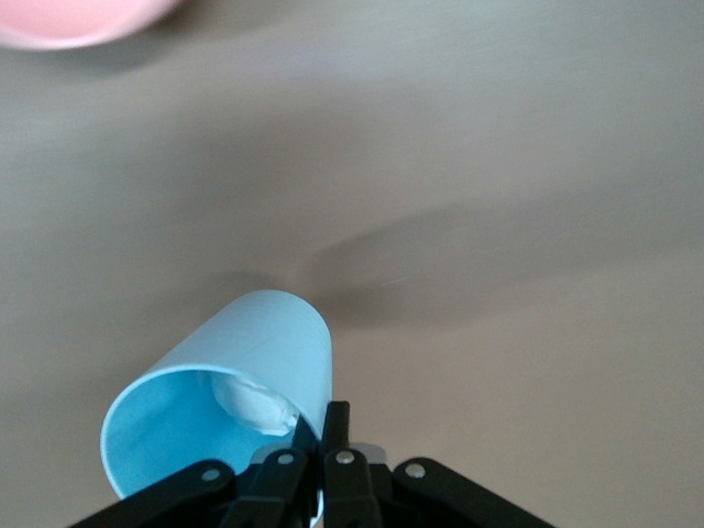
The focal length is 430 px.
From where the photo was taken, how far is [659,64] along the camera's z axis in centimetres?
20.3

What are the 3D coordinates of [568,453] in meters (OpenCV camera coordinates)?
(0.155, 0.137, 0.307)

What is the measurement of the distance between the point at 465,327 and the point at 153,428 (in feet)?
0.584

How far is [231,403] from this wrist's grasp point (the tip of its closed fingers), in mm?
66

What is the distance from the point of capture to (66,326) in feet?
0.854

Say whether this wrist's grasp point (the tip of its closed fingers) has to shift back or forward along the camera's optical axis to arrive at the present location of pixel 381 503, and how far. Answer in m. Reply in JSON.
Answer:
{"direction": "back", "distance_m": 0.058}

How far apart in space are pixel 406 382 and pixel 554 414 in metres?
0.108

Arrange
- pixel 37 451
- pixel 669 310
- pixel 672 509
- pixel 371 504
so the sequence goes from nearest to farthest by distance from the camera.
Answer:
pixel 371 504, pixel 669 310, pixel 37 451, pixel 672 509

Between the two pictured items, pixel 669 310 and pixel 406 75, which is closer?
pixel 406 75

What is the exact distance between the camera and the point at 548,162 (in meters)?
0.221

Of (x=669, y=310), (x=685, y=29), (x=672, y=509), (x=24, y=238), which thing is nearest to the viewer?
(x=685, y=29)

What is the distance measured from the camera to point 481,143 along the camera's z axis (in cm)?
21.8

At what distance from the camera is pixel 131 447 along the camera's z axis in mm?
153

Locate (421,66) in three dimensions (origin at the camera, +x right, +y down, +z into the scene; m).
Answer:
(0.032, -0.095, 0.203)

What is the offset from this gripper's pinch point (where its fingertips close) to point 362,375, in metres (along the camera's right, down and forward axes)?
(0.016, 0.012, 0.113)

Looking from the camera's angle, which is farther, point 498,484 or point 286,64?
point 498,484

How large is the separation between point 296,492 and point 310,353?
0.071 meters

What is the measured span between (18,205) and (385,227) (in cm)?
20.0

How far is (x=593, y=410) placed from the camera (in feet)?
0.954

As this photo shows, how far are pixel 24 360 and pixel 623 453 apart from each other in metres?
0.417

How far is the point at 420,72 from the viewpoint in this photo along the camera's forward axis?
20.4 centimetres

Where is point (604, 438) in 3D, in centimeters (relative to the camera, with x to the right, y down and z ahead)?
(17.9, 12.3, 30.1)

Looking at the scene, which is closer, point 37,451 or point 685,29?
point 685,29

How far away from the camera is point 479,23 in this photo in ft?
0.641

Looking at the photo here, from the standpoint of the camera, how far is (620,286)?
0.825ft

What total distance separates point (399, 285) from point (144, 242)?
0.483ft

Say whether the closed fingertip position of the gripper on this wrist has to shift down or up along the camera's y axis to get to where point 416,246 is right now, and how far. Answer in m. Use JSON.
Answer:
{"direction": "up", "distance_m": 0.070}
